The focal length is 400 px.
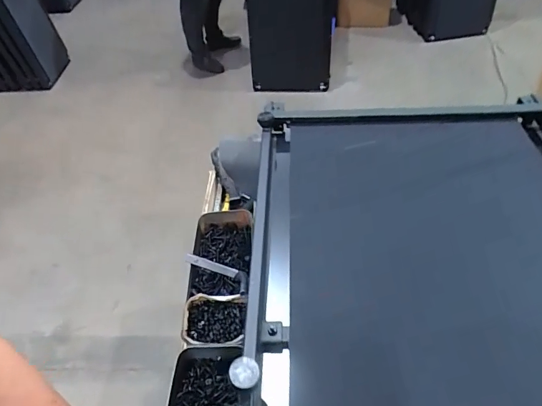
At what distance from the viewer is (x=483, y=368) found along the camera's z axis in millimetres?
513

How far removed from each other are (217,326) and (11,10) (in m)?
2.321

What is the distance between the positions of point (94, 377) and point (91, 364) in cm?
5.6

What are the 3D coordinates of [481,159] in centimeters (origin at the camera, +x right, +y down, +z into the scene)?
(31.1, -6.5, 59.1)

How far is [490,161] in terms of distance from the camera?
1.925 feet

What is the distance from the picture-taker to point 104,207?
1.959 metres

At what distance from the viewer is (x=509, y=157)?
58.6 centimetres

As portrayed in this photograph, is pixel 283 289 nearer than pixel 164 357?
Yes

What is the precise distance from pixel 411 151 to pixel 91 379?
1.225 metres

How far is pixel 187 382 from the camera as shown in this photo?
68.3cm

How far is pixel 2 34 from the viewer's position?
223.6cm

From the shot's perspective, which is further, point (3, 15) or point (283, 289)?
point (3, 15)

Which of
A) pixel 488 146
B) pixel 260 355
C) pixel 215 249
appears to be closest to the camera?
pixel 260 355

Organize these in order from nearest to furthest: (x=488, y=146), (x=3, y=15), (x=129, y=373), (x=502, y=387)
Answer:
(x=502, y=387)
(x=488, y=146)
(x=129, y=373)
(x=3, y=15)

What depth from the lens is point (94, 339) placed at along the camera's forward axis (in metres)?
1.403

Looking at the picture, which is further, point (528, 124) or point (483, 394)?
point (528, 124)

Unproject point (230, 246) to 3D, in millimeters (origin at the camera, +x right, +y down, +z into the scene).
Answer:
(-91, 98, 906)

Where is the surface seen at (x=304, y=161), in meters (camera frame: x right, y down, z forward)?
(0.056, -0.069, 0.670)

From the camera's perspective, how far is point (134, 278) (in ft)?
5.288

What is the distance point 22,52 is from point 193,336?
2.376 m

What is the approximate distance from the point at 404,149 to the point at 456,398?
1.166 feet

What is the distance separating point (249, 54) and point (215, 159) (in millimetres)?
1868

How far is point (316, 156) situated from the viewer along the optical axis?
2.190ft
